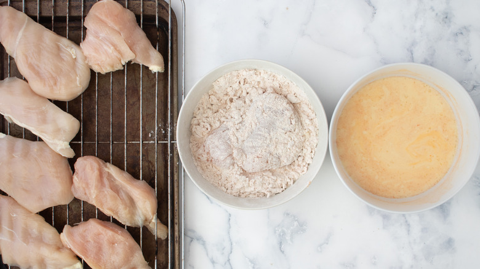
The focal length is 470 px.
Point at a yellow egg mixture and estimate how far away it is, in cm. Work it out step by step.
Location: (396, 137)
Edge pixels: (352, 179), (440, 95)
Size in the image = sqrt((440 - 352)**2 + (179 - 95)**2) = 122 px
Physical size ~ 14.8 cm
Depth = focal length * physical size / size in the image = 470 * 14.8 / 122 = 57.0 cm
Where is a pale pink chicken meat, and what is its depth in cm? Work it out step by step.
Location: (116, 194)
Edge pixels: (74, 164), (167, 227)
Size in the image = sqrt((167 - 74)**2 + (227 - 164)**2) = 112 px
Physical size ~ 13.8 cm
Depth = focal length * physical size / size in the image = 470 * 13.8 / 112 = 57.9 cm
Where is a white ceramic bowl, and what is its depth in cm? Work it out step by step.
Location: (186, 134)
Edge pixels: (183, 104), (317, 171)
Size in the image = sqrt((317 - 183)**2 + (171 - 104)**2) = 150 px
Physical size ~ 18.0 cm
Depth = focal length * physical size / size in the image = 470 * 18.0 / 150 = 56.4 cm
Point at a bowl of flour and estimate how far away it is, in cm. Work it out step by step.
Location: (252, 134)
Edge pixels: (179, 117), (325, 152)
Size in the image = sqrt((325 - 179)**2 + (152 - 117)**2) = 150 px
Physical size ~ 18.1 cm
Depth = focal length * physical size / size in the image = 470 * 18.1 / 150 = 56.7 cm
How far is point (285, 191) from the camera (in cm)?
57.5
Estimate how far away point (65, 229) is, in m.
0.586
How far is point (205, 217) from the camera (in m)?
0.615
